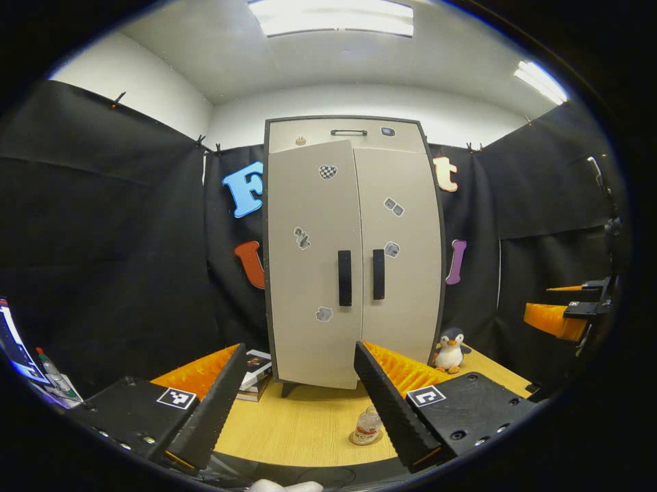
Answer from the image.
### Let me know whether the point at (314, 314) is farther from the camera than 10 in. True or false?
True

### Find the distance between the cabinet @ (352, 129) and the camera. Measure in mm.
587

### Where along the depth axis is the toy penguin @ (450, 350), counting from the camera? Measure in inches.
26.4

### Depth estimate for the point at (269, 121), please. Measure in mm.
588

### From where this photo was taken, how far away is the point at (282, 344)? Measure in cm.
55.7

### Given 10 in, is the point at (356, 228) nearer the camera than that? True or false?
False

